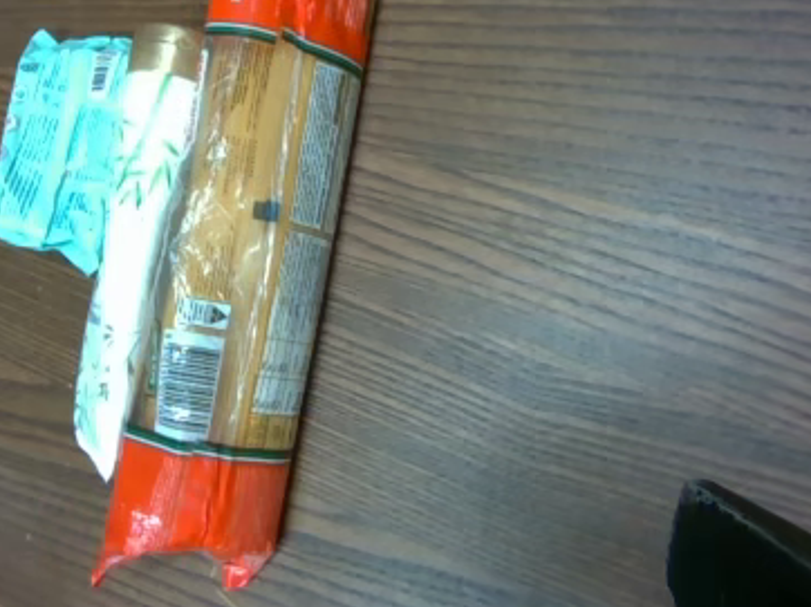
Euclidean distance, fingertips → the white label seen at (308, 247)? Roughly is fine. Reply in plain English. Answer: The gap from the gripper tips to the white label seen at (308, 247) is around 24cm.
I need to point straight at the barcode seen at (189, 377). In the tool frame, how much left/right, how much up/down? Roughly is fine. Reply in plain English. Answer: Aligning the claw with the barcode seen at (189, 377) in the end effector's frame takes 5cm left and 10cm down.
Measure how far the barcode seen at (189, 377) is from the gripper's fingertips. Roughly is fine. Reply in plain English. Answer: From the fingertips, the distance to the barcode seen at (189, 377) comes to 22cm.
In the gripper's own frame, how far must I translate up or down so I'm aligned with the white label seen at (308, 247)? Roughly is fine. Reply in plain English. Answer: The TCP, moving up or down in the gripper's frame to center on the white label seen at (308, 247), needs to go 6cm down.
